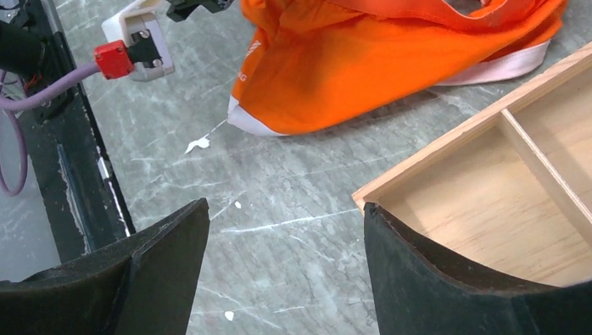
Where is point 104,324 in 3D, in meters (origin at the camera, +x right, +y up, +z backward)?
(-0.037, -0.031, -0.071)

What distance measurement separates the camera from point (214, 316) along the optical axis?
363 millimetres

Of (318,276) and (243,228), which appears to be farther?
(243,228)

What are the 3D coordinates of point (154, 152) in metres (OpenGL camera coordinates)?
(-0.162, 0.017, -0.421)

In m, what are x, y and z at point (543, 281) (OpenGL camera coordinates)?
(0.171, -0.079, -0.252)

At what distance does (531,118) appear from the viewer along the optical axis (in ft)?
0.864

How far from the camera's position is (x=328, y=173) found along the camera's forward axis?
0.328 metres

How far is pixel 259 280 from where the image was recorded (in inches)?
13.65

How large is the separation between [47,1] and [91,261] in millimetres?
617

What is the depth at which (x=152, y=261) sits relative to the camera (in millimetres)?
94

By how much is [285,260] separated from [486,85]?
22.3 centimetres

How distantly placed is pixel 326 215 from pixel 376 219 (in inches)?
8.08

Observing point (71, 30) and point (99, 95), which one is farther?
point (71, 30)

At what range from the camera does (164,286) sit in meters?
0.102

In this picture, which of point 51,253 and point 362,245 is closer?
point 362,245

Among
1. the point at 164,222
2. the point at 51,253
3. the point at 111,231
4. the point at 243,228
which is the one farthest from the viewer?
the point at 51,253

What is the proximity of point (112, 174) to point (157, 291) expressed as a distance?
0.398 m

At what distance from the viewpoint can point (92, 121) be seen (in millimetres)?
476

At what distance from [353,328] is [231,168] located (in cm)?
18.7

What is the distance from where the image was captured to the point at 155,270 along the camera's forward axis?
9.6 centimetres

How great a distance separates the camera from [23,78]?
20.52 inches

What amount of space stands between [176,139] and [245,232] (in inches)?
5.33

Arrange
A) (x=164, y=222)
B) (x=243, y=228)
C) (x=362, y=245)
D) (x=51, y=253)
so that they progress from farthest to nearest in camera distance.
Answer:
1. (x=51, y=253)
2. (x=243, y=228)
3. (x=362, y=245)
4. (x=164, y=222)
